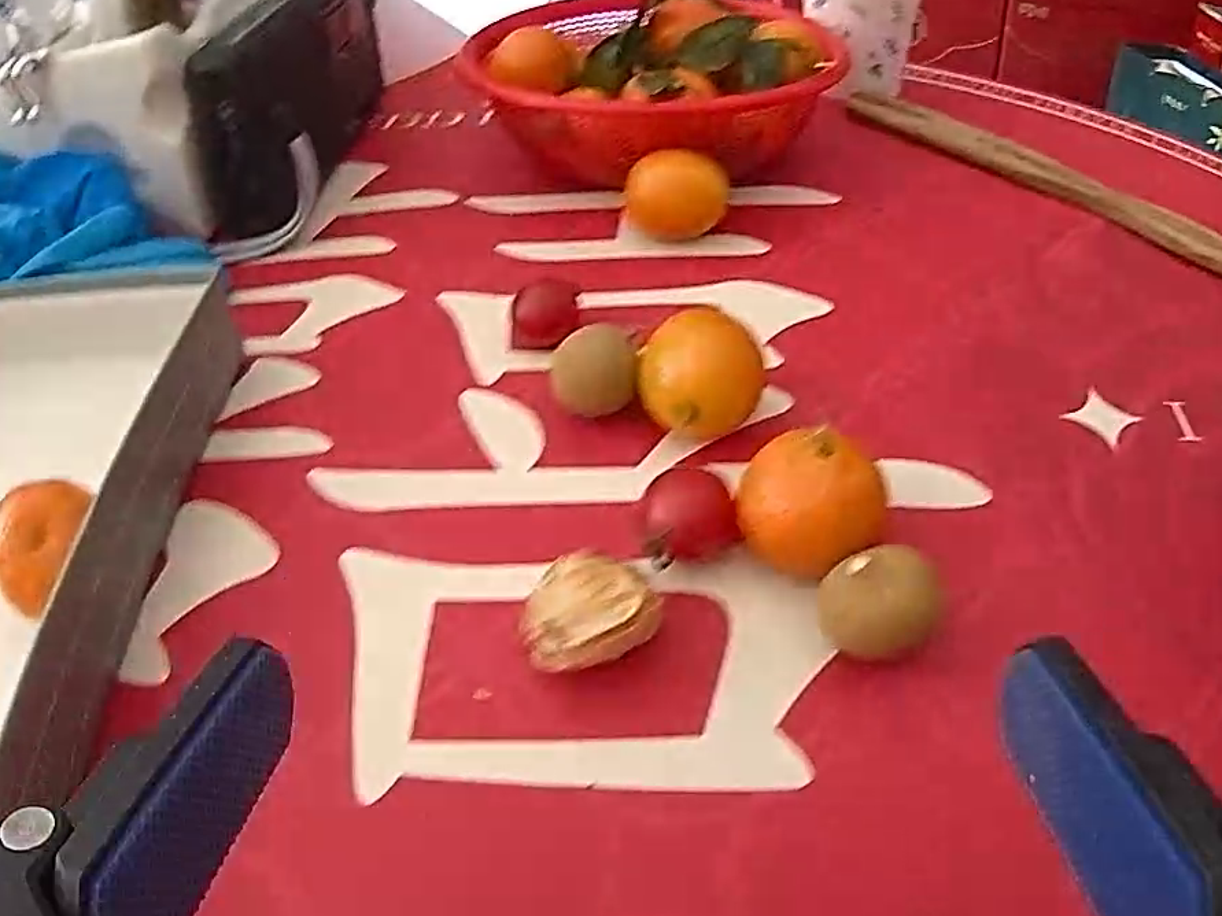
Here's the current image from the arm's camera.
Would the small red fruit at pixel (690, 519) go between two walls 5 centimetres apart? yes
Estimate how far from the lens the oval orange fruit at pixel (812, 494) is. [cm] No need to be exact. Just the number. 18
the depth at the small red fruit at pixel (690, 519) in cm? No need to be exact. Just the number. 19
Is the breadth of the oval orange fruit at pixel (812, 494) smaller than 6 centimetres? yes
Please tell me the depth of the red basket at pixel (591, 140) as seen from the camera. [cm] No need to be exact. Just the number. 31
